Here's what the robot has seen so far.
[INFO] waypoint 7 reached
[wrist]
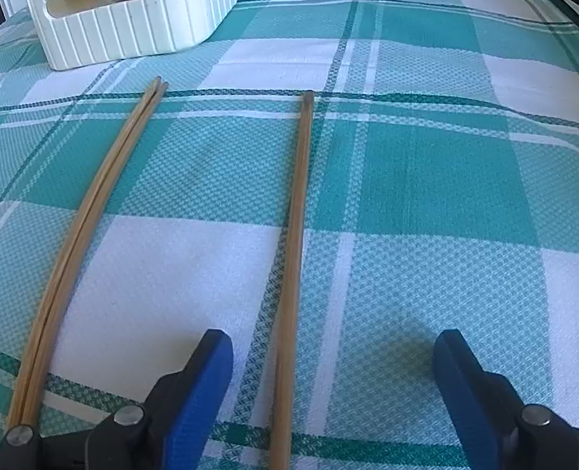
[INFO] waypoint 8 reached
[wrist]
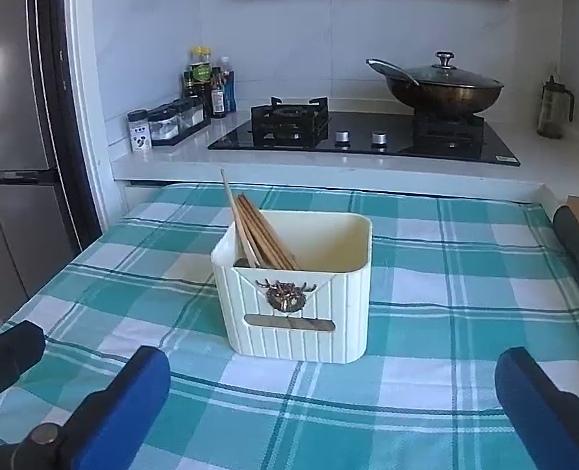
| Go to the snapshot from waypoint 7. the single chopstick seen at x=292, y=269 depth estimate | 5.5 inches |
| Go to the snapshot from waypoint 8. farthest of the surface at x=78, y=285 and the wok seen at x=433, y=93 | the wok seen at x=433, y=93 |
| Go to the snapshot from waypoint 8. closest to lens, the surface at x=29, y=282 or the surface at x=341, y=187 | the surface at x=341, y=187 |
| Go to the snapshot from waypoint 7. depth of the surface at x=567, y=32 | 9.9 inches |
